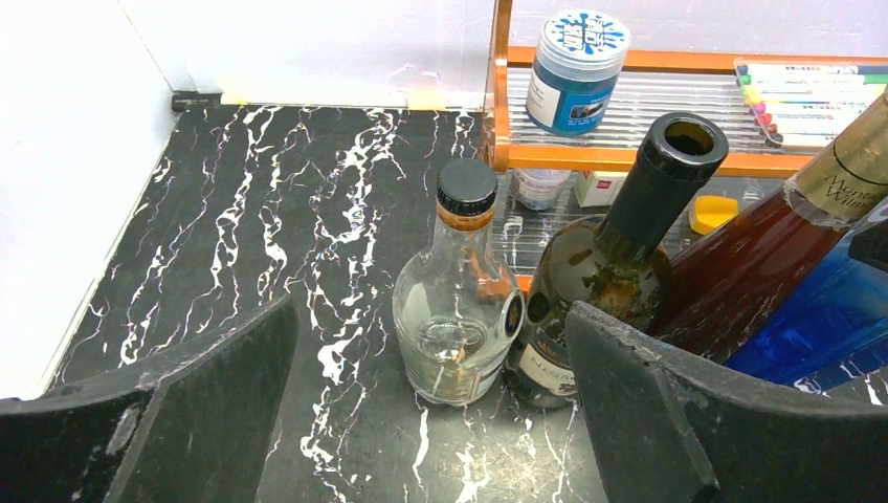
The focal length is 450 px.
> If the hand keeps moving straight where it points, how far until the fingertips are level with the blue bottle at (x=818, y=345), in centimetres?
about 4.4cm
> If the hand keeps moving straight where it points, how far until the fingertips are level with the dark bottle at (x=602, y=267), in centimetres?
about 6.5cm
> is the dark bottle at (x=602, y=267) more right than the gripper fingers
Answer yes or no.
yes
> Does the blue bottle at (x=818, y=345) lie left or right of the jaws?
right
